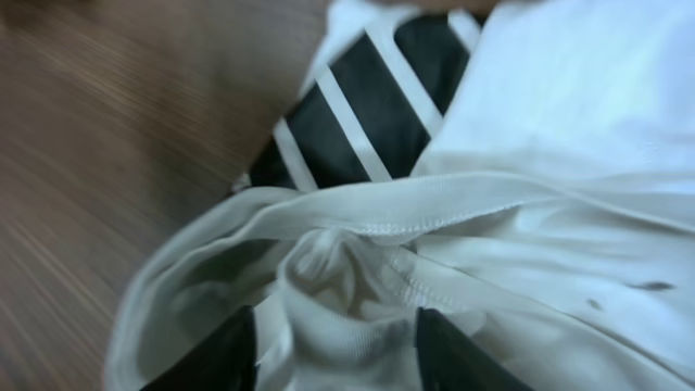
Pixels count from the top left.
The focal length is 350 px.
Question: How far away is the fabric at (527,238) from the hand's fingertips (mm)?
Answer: My estimate: 95 mm.

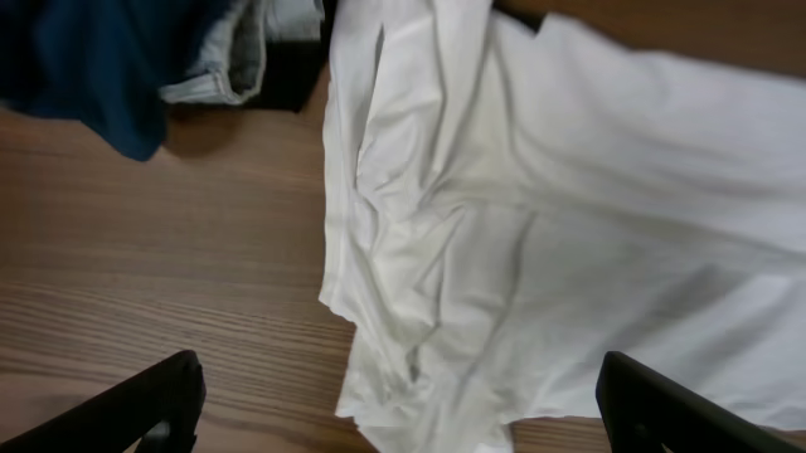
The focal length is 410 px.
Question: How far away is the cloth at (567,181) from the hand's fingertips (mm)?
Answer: My estimate: 287 mm.

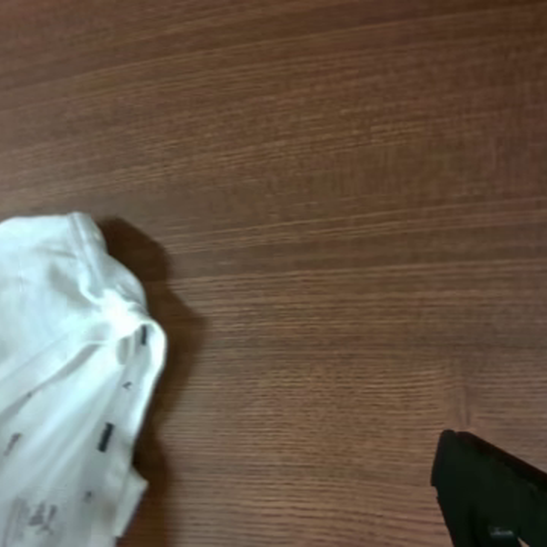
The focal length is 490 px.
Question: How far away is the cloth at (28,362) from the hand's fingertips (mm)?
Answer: My estimate: 182 mm.

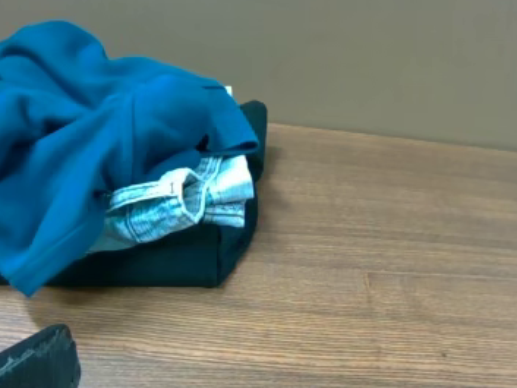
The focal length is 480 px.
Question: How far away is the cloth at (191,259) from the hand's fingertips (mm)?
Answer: My estimate: 256 mm.

